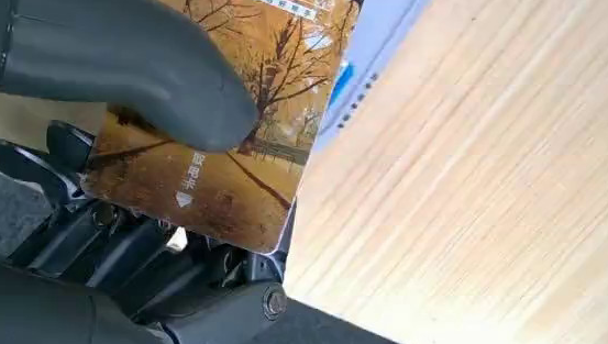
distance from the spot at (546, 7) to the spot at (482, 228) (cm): 10.2
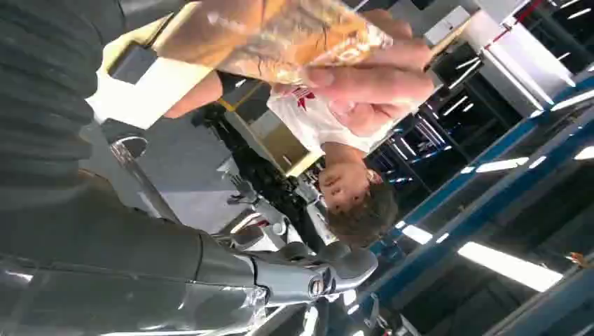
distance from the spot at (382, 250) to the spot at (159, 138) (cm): 303.2
